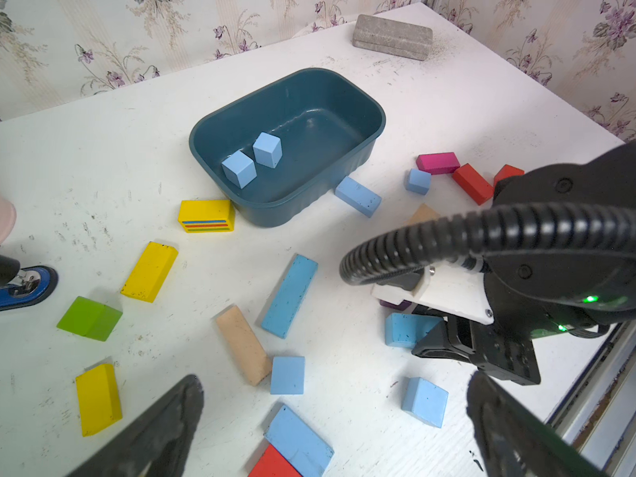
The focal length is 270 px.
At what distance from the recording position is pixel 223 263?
33.3 centimetres

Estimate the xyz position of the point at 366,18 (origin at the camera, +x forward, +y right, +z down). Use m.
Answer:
(0.549, 0.103, -0.431)

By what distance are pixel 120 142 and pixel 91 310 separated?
9.91 inches

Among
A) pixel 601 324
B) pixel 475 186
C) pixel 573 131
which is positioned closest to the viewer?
pixel 601 324

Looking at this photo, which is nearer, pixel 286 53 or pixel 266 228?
pixel 266 228

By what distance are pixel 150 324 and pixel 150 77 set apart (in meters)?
0.44

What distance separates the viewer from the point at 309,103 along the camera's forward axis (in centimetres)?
44.1

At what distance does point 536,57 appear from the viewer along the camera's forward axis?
58.0 centimetres

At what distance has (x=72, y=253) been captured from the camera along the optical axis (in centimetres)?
33.4

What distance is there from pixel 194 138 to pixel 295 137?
15.0 cm

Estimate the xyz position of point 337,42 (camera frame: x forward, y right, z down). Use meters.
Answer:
(0.562, 0.044, -0.390)

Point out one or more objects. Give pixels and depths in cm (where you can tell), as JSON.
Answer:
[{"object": "red block", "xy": [273, 464]}, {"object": "slab", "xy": [299, 439], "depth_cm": 24.3}, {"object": "teal bin", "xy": [289, 88], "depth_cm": 40.7}, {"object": "chunky cube", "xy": [425, 401], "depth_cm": 24.3}, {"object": "long flat brick", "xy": [288, 295], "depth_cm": 30.2}, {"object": "small cube", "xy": [417, 181], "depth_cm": 38.0}]

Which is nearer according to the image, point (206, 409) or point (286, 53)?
point (206, 409)

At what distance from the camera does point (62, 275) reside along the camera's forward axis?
32.2 centimetres

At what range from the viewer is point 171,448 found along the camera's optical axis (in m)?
0.09

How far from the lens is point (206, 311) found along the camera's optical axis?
307 mm

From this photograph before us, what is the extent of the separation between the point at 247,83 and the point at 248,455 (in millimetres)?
510

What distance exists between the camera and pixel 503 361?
183 millimetres
